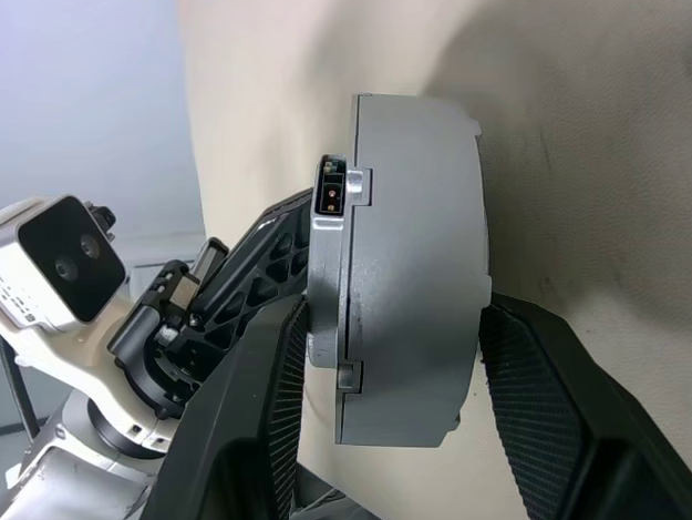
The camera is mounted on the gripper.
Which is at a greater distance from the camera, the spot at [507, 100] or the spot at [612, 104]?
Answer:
I think the spot at [507, 100].
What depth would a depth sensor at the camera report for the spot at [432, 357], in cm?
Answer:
Estimated at 8.5 centimeters.
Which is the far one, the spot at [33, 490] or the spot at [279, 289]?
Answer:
Probably the spot at [33, 490].
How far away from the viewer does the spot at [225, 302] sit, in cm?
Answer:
The depth is 14.9 centimeters.
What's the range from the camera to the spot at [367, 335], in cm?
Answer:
8.5 centimeters, roughly.
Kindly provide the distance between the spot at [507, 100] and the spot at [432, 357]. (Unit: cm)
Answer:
It comes to 7.7 centimeters.
